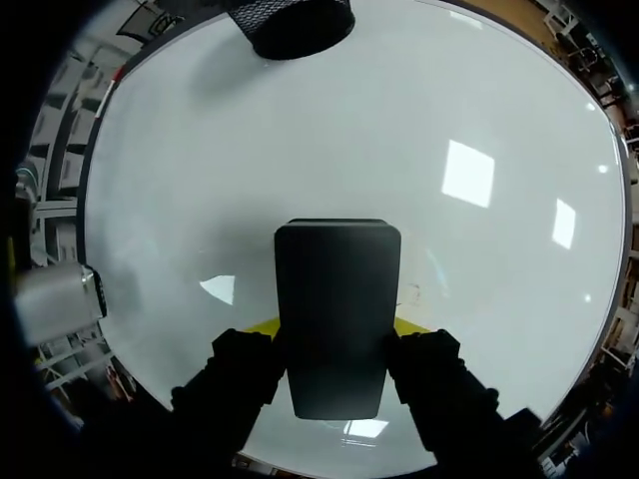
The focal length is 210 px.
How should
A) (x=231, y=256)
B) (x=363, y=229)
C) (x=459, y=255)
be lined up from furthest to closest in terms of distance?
(x=231, y=256) → (x=459, y=255) → (x=363, y=229)

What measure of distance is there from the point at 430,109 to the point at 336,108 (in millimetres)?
55

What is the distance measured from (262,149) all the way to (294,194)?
0.036 meters

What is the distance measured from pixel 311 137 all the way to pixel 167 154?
12.9cm

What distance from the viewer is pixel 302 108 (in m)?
0.106

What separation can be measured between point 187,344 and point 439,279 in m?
0.210

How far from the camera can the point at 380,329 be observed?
83 mm

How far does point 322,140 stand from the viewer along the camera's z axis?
10.6 centimetres

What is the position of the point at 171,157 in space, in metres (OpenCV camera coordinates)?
(-0.131, -0.068, 0.125)

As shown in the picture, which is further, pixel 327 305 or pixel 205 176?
pixel 205 176

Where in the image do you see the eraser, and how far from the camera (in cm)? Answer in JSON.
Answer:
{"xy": [338, 310], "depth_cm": 8.2}

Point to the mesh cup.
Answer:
[295,24]

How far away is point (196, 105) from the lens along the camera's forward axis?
0.117 meters

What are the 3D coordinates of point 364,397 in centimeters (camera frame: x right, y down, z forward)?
(1.7, 8.1, 8.6)

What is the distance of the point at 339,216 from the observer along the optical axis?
0.358ft

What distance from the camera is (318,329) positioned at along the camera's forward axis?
3.25 inches

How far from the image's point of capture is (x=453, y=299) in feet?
0.338

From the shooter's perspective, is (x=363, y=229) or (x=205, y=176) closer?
(x=363, y=229)

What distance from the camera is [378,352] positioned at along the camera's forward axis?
0.275ft
